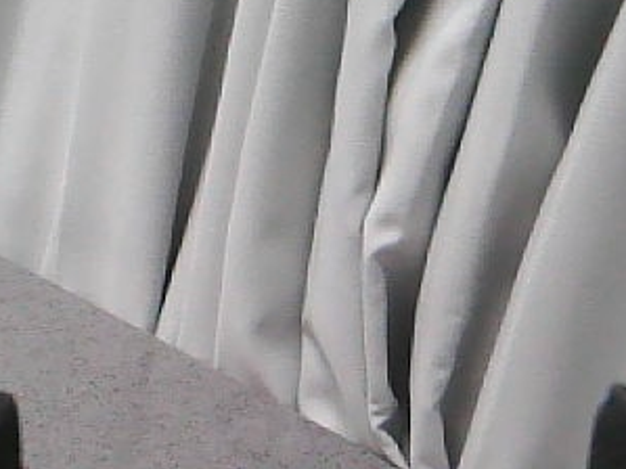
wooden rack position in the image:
No wooden rack in this image
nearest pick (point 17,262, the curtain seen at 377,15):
curtain seen at 377,15
